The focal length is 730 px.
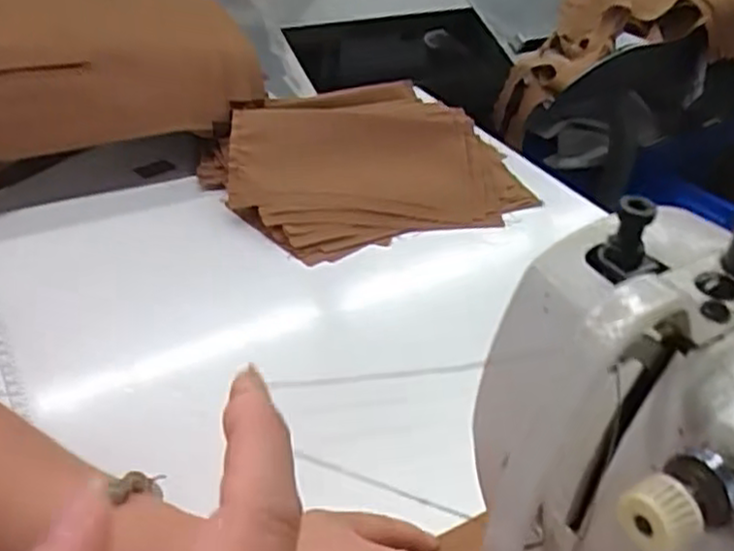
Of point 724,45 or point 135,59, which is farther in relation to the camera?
point 724,45

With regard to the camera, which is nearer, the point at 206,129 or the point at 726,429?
the point at 726,429

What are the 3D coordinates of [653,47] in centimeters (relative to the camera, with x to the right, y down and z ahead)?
(41.6, -33.2, 106.0)

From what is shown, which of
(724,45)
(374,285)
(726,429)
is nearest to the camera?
(726,429)

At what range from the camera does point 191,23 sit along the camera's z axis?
0.65 meters

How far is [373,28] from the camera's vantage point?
42.88 inches

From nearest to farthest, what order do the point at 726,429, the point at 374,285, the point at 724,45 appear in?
the point at 726,429 → the point at 374,285 → the point at 724,45

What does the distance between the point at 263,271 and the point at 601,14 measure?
0.82 metres

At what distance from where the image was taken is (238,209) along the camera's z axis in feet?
1.92

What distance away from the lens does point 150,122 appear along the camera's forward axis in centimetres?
60.5

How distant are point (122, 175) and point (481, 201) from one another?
11.91 inches

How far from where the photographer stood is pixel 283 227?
57.1 centimetres

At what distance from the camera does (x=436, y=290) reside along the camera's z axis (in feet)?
1.99

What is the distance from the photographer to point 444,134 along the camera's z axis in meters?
0.65

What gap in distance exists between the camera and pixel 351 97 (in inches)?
27.26

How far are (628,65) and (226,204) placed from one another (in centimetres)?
75.2

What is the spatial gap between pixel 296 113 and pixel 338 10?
19.32 inches

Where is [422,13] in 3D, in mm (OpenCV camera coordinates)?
(81, -385, 1074)

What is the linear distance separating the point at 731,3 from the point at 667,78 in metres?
0.13

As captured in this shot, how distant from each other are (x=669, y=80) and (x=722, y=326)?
1.08 m

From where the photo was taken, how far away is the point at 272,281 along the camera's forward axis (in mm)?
584

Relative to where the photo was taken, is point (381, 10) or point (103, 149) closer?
point (103, 149)

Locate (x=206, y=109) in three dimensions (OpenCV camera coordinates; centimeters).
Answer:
(-13.8, -14.3, 63.0)
